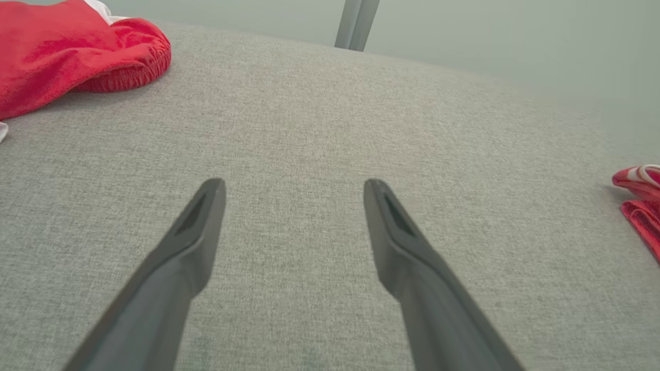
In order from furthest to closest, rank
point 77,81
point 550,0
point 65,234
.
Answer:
point 550,0
point 77,81
point 65,234

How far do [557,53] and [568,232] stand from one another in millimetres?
744

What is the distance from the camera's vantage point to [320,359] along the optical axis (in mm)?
158

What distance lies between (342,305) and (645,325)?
0.603ft

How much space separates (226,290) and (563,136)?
1.175 ft

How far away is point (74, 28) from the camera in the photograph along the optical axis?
0.227 m

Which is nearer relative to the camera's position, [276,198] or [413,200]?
[276,198]

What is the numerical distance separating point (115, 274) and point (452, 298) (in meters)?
0.151

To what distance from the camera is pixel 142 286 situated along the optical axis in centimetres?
6.5

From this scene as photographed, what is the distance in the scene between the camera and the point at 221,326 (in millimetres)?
154

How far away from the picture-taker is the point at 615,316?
0.217 m

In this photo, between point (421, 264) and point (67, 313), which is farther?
point (67, 313)

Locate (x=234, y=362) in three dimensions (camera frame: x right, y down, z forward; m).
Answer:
(-0.041, 0.076, 0.147)

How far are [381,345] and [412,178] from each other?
0.121 m

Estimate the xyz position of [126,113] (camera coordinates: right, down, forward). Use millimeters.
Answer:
(-145, -51, 227)

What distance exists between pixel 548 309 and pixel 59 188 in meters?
0.280

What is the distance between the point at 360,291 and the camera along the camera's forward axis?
0.183 meters

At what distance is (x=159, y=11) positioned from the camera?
63.7 cm

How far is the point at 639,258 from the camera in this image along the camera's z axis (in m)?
0.257

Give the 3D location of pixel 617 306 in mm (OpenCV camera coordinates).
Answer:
(168, 71, 222)

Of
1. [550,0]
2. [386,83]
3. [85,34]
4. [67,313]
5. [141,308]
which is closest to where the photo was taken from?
[141,308]

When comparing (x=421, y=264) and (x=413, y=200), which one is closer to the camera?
(x=421, y=264)

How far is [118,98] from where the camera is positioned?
9.29 inches
